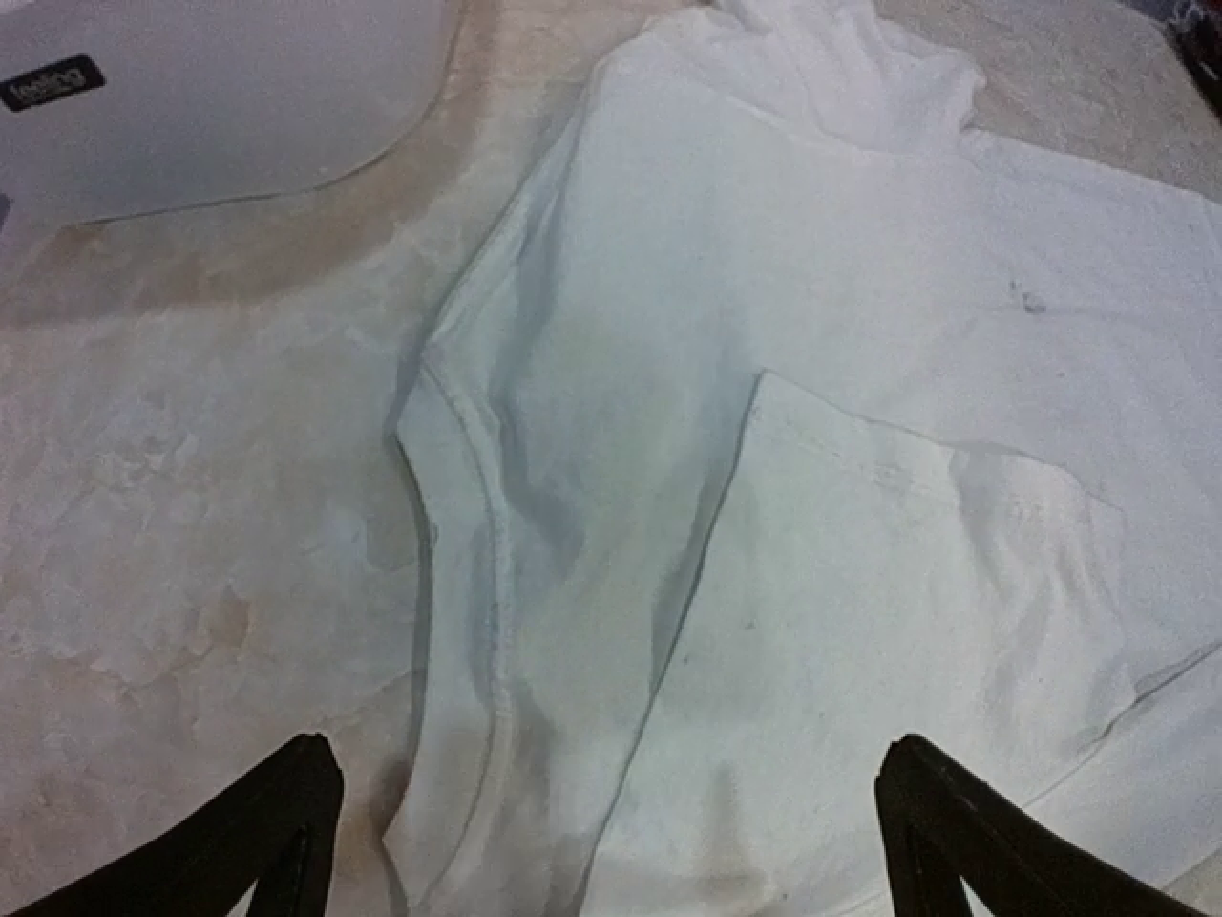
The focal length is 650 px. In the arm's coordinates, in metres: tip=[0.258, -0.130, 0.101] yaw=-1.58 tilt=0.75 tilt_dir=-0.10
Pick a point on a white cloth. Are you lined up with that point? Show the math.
White cloth: at (766, 191)
Spot straight below the gripper: (581, 722)
Offset right in the image ≈ 0.073 m
Offset up in the image ≈ 0.200 m
Image right, in the arm's axes = (cos(yaw), sin(yaw)) = (cos(-1.58), sin(-1.58)) = (-0.009, -1.000)
Image up, in the arm's axes = (-sin(yaw), cos(yaw)) = (1.000, -0.009)
Move = offset right × image right + offset up × image up = 0.073 × (-0.009, -1.000) + 0.200 × (1.000, -0.009) = (0.199, -0.075) m
New position = tip + move = (0.258, -0.130) + (0.199, -0.075) = (0.457, -0.205) m
Length of the move = √(0.199² + (-0.075)²) = 0.213 m
Lined up (within 0.02 m)? 0.213 ≥ 0.02, so no
